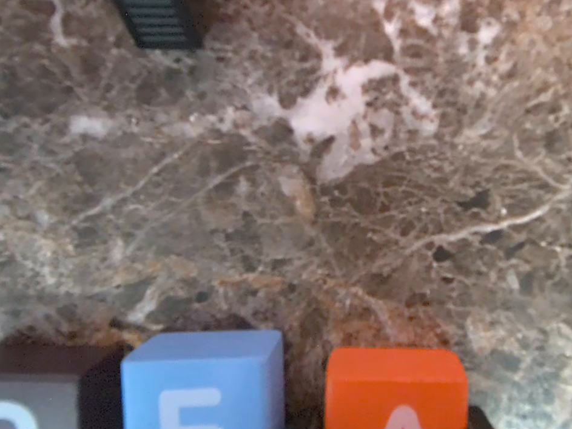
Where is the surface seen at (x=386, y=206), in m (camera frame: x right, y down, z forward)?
(0.024, -0.002, 0.093)

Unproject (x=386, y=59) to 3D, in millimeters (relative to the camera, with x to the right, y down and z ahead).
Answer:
(23, -34, 90)

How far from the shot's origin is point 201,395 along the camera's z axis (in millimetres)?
90

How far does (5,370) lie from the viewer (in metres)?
0.100

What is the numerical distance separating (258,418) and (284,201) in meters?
0.043

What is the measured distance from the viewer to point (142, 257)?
0.349 ft

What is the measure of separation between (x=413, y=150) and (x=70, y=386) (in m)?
0.084

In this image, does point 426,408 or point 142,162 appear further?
point 142,162

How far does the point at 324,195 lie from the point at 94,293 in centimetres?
5.7

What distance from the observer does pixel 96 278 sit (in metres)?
0.109

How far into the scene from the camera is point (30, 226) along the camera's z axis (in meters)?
0.111

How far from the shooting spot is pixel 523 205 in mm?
86

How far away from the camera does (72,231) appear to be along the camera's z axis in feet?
0.358

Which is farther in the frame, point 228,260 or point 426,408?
point 228,260

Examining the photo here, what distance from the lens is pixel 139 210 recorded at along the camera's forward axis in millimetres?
105

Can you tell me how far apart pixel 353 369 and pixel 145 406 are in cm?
4.2

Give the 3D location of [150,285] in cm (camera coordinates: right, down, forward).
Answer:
(-3.0, 1.5, 10.7)

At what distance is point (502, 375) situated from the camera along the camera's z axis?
9.0 cm

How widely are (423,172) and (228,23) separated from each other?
0.179ft

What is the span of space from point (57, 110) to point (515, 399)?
124mm
